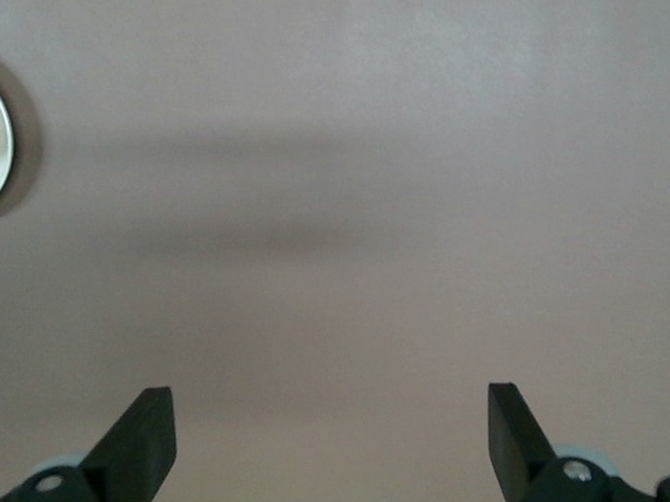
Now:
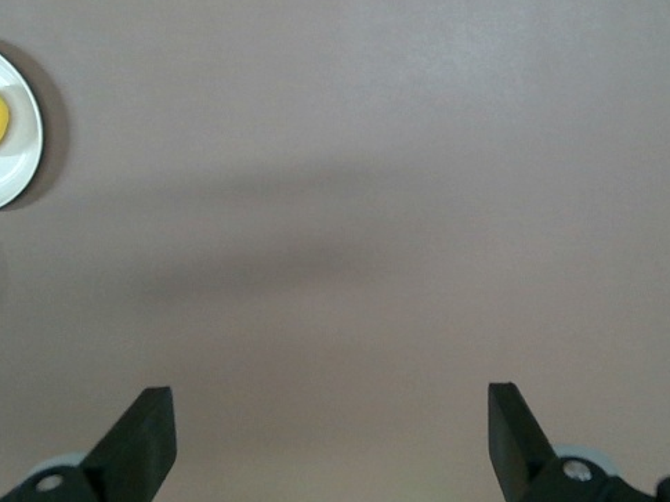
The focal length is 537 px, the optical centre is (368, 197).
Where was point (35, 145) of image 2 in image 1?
[5, 157]
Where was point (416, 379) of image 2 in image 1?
[384, 425]
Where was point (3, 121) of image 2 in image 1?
out of view
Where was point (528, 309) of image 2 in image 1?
[502, 364]
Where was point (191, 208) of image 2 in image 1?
[166, 237]
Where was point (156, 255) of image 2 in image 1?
[126, 282]
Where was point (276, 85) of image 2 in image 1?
[266, 119]
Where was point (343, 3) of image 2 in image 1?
[341, 43]
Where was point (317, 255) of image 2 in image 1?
[293, 295]
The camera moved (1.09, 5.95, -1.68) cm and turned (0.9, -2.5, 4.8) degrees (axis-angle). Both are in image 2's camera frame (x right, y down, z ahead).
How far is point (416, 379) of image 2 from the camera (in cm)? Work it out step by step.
In image 1: (384, 425)
Lens distortion: small
Without the rotation = (384, 425) rotated by (-0.9, 2.5, -4.8) degrees = (427, 433)
Parallax in y = 433 - 379 = 54 px
Pixels from centre = 433 - 197 = 236 px
Depth = (focal length * move down - pixels from centre * move ahead) / parallax = (537 * 5.95 - 236 * (-1.68)) / 54 = (3195.15 - (-396.48)) / 54 = 3591.63 / 54 = 66.5 cm
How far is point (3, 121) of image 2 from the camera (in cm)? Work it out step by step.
In image 1: out of view, so can't triangulate
Depth by eye: about 57.8 cm
